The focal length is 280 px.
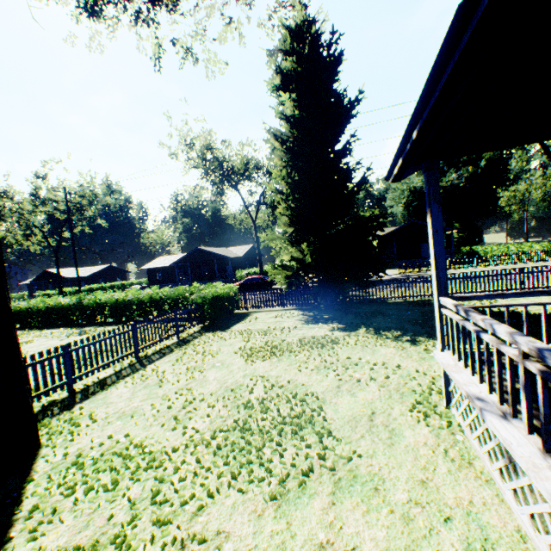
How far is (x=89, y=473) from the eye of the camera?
4.36 m

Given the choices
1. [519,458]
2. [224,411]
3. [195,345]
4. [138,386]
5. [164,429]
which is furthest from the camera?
[195,345]

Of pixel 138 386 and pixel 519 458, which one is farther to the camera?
pixel 138 386

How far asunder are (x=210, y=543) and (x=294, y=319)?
10999 millimetres

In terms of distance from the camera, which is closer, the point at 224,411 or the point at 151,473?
the point at 151,473

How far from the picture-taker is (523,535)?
9.15ft

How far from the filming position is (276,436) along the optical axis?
15.7ft

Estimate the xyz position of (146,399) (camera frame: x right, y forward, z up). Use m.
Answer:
(-3.20, 6.84, -3.07)

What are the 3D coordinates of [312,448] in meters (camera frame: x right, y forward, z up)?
(0.60, 4.41, -2.77)

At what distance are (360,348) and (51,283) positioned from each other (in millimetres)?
79743

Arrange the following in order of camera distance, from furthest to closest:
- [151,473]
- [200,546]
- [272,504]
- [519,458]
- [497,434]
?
[151,473]
[272,504]
[200,546]
[497,434]
[519,458]

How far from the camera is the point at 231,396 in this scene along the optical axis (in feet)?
21.2

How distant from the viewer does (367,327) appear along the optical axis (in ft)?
36.1

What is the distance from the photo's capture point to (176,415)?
575 cm

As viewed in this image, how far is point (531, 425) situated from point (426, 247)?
4705cm

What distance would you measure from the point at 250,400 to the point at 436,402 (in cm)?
375

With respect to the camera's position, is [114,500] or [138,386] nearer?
[114,500]

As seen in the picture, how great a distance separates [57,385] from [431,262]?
380 inches

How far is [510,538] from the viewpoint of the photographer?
109 inches

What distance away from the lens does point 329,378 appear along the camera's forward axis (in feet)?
22.5

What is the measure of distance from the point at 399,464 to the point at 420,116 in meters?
4.49

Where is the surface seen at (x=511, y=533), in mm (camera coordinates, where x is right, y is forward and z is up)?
(2423, 2824, -2643)

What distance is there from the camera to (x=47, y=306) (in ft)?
70.3
